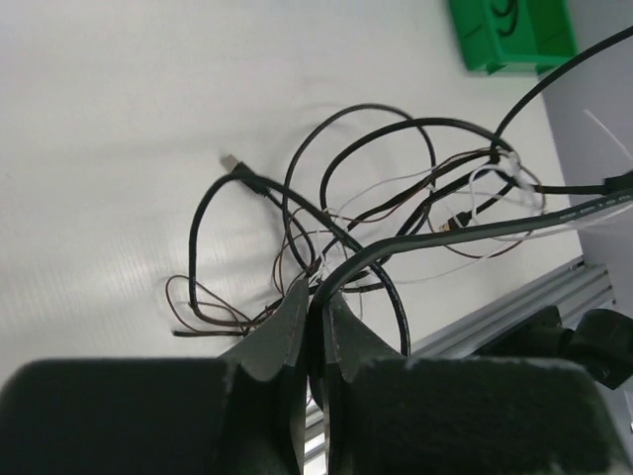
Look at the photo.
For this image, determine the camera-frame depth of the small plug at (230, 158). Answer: About 38.5cm.
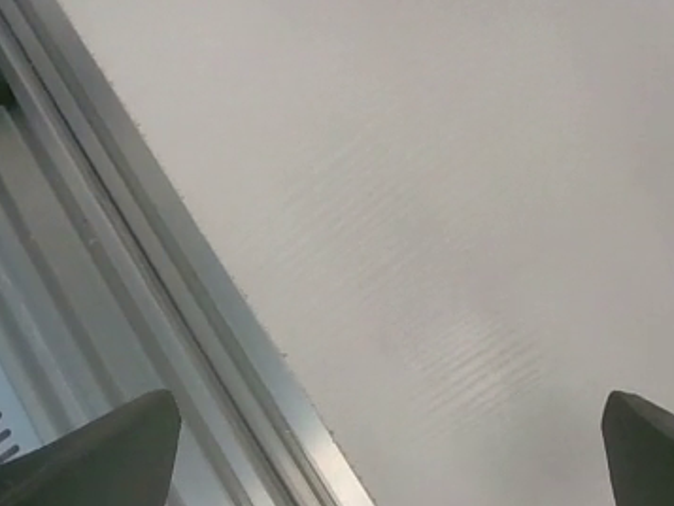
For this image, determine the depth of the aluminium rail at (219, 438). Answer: About 35.9cm.
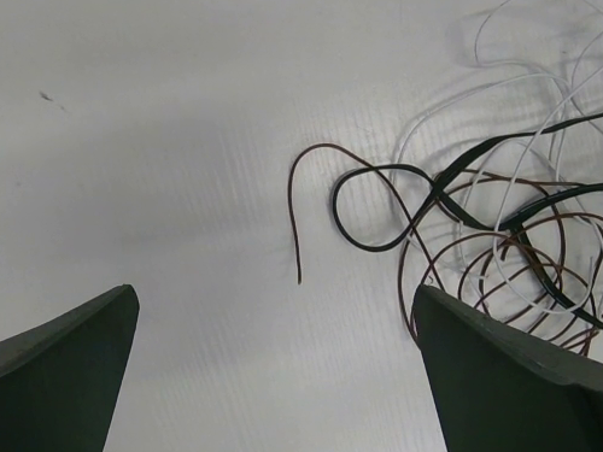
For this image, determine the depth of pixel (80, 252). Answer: About 26.3cm.
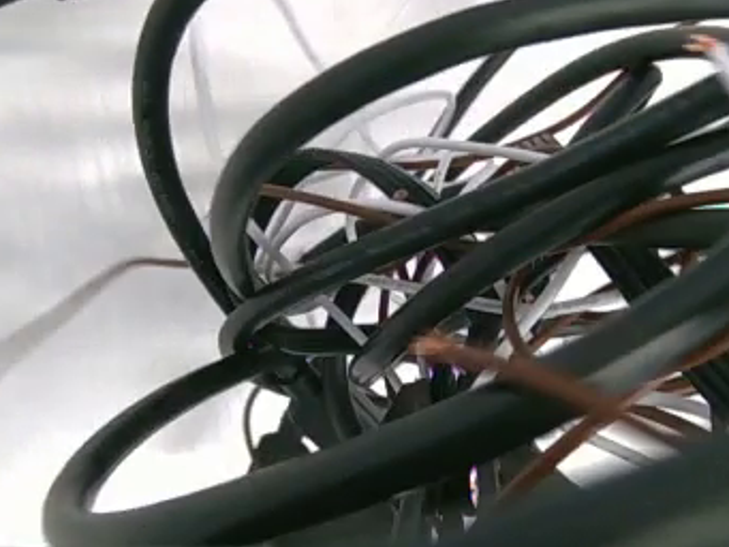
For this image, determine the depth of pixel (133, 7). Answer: About 25.7cm.
